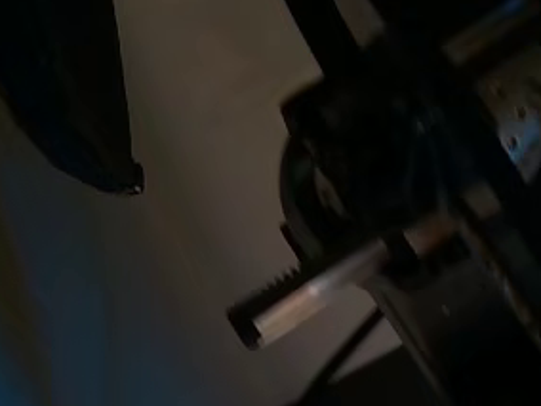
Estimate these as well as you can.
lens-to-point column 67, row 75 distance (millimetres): 85
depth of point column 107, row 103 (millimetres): 97
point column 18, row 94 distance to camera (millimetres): 86
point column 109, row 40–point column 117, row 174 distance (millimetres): 18
